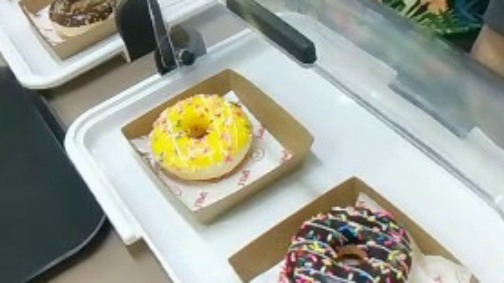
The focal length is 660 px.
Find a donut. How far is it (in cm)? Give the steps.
Pixel: (350, 254)
Opposite edges: (285, 263), (410, 263)
Size in pixels = 410 - 285 = 125 px
True size ≈ 8.6 cm
Distance from the camera = focal length × true size / size in pixels = 660 × 8.6 / 125 = 45.4 cm
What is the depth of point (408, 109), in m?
0.36
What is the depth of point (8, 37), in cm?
85.5
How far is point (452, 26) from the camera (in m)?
0.60
